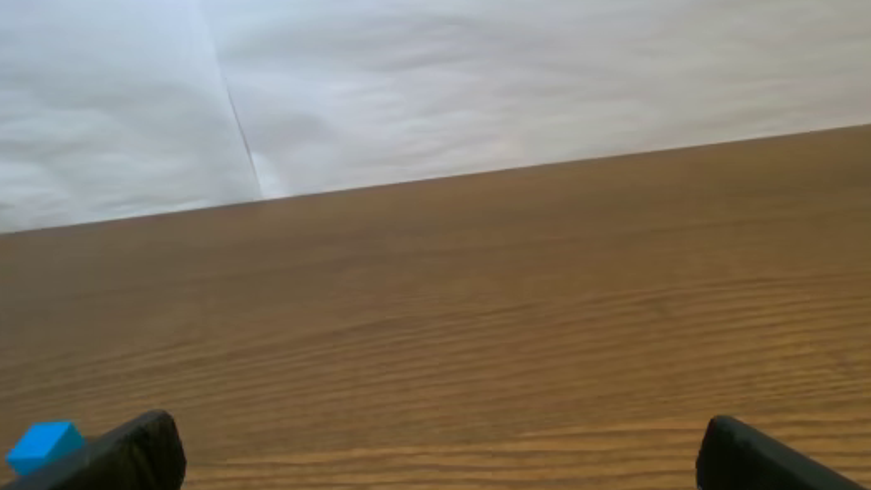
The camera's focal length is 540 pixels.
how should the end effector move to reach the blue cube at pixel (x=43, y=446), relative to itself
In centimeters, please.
23.4 centimetres to the left / 16.5 centimetres down / 15.3 centimetres forward

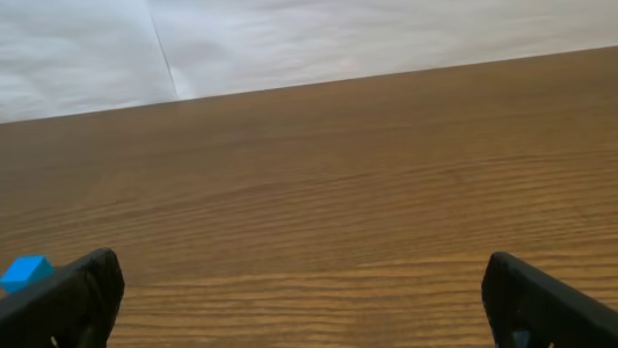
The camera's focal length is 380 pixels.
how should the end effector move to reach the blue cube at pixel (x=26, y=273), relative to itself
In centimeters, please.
23.3 centimetres to the left / 16.5 centimetres down / 15.4 centimetres forward

